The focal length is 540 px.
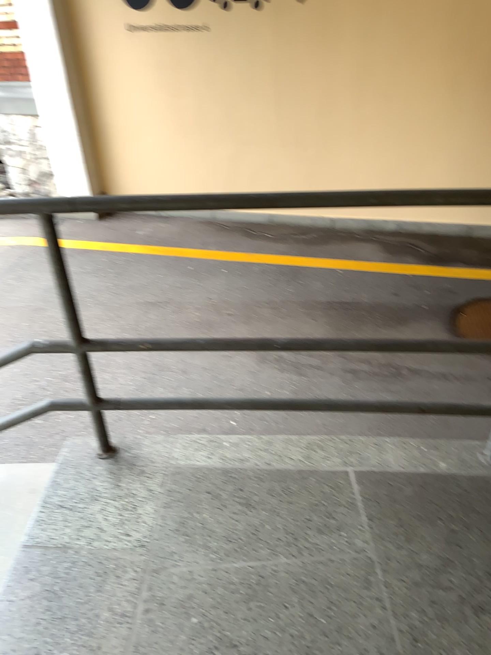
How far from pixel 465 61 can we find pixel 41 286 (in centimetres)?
403

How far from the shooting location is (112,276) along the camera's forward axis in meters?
4.96

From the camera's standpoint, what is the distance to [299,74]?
4.70 m

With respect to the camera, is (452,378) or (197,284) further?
(197,284)

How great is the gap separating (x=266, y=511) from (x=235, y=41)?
4.34 metres

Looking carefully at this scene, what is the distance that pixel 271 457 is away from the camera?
6.18 feet

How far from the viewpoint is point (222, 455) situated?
6.22ft

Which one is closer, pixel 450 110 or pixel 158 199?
pixel 158 199

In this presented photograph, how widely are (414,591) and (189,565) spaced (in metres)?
0.63

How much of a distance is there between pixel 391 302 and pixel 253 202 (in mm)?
3196

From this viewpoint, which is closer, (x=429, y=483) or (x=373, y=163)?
(x=429, y=483)

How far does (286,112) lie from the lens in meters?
4.91

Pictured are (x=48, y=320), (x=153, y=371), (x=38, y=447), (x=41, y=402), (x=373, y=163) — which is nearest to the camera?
(x=38, y=447)

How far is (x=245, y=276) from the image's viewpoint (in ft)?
15.9

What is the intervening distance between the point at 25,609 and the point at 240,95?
456cm

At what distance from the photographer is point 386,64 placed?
4461mm

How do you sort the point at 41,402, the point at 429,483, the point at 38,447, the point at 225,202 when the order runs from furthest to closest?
the point at 41,402
the point at 38,447
the point at 429,483
the point at 225,202

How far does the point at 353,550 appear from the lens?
5.15 ft

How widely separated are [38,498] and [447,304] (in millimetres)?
3493

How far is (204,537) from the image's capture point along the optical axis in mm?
1629

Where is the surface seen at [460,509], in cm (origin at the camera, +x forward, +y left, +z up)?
(167, -67, -58)

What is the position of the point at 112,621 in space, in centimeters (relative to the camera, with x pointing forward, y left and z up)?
(143, 35, -80)

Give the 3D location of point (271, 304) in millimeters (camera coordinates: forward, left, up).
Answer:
(4355, -215, 129)
